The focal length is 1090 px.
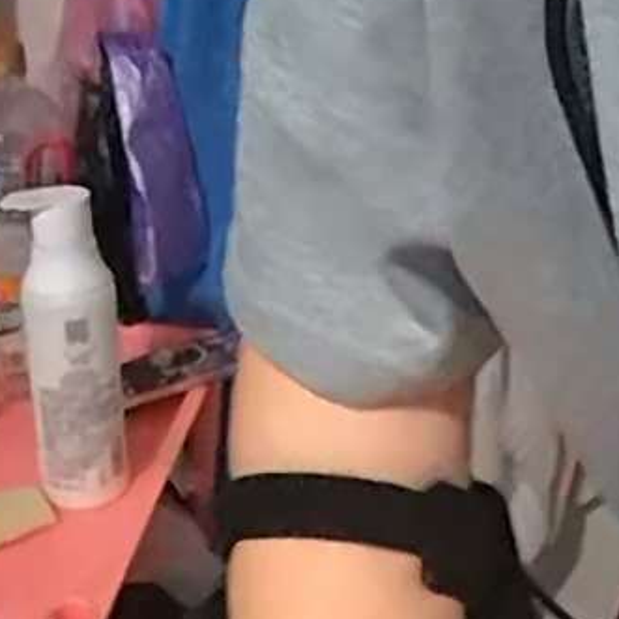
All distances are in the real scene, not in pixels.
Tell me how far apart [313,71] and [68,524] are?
535 millimetres

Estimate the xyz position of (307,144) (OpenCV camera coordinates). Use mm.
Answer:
(-1, -46, 307)

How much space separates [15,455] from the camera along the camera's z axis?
86.8 centimetres

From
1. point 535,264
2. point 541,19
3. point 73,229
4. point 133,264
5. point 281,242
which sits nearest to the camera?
point 541,19

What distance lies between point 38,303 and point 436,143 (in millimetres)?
490

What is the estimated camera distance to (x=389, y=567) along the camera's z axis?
0.337 metres

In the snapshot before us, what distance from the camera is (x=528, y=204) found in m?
0.286

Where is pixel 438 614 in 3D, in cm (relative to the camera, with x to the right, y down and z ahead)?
(3.9, 9.3, 34.2)

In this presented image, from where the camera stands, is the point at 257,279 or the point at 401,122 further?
the point at 257,279

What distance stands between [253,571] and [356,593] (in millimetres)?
34

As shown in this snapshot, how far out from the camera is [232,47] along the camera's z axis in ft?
3.413

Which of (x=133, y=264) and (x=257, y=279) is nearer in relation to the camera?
(x=257, y=279)

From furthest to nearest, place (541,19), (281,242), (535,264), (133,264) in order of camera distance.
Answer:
1. (133,264)
2. (281,242)
3. (535,264)
4. (541,19)

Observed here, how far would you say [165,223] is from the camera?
999mm

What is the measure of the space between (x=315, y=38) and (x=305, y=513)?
15.3cm

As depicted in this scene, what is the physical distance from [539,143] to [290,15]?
0.249 ft

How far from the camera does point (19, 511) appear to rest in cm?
76.3

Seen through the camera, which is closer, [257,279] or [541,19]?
[541,19]

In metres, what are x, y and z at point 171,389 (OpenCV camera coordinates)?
(-0.116, 0.067, 0.908)

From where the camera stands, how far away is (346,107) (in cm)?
28.7

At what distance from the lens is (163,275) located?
3.286 feet

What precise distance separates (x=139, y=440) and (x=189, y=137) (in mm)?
302

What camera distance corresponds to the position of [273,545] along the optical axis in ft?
1.119
